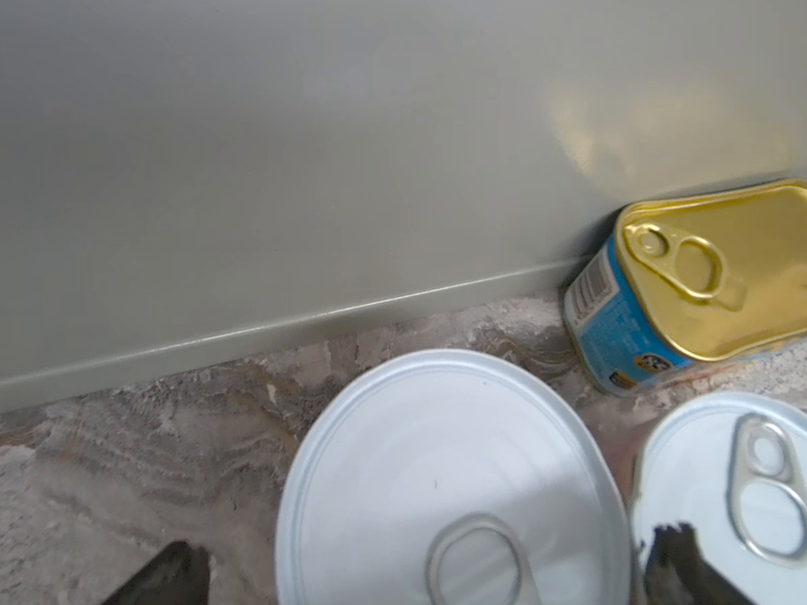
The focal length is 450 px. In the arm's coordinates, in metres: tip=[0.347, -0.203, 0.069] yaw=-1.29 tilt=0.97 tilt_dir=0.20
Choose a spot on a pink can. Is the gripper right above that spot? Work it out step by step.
Pink can: pixel (781, 527)
Spot straight below the gripper: (415, 564)
Offset right in the picture ≈ 0.088 m
Offset up in the picture ≈ 0.006 m
Picture right, in the arm's axes = (cos(yaw), sin(yaw)) = (cos(-1.29), sin(-1.29)) = (0.277, -0.961)
Picture up, in the arm's axes = (-sin(yaw), cos(yaw)) = (0.961, 0.277)
Move = offset right · picture right + offset up · picture up = 0.088 · (0.277, -0.961) + 0.006 · (0.961, 0.277) = (0.030, -0.083) m
Goal = tip + move = (0.347, -0.203) + (0.030, -0.083) = (0.377, -0.286) m
Distance to move = √(0.030² + (-0.083)²) = 0.088 m
Lined up (within 0.02 m)? 0.088 ≥ 0.02, so no
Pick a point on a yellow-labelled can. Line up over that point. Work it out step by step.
Yellow-labelled can: pixel (450, 501)
Spot straight below the gripper: (415, 564)
Offset right in the picture ≈ 0.008 m
Offset up in the picture ≈ 0.011 m
Picture right, in the arm's axes = (cos(yaw), sin(yaw)) = (cos(-1.29), sin(-1.29)) = (0.277, -0.961)
Picture up, in the arm's axes = (-sin(yaw), cos(yaw)) = (0.961, 0.277)
Move = offset right · picture right + offset up · picture up = 0.008 · (0.277, -0.961) + 0.011 · (0.961, 0.277) = (0.013, -0.005) m
Goal = tip + move = (0.347, -0.203) + (0.013, -0.005) = (0.360, -0.208) m
Distance to move = √(0.013² + (-0.005)²) = 0.014 m
Already lined up (within 0.02 m)? 0.014 < 0.02, so yes
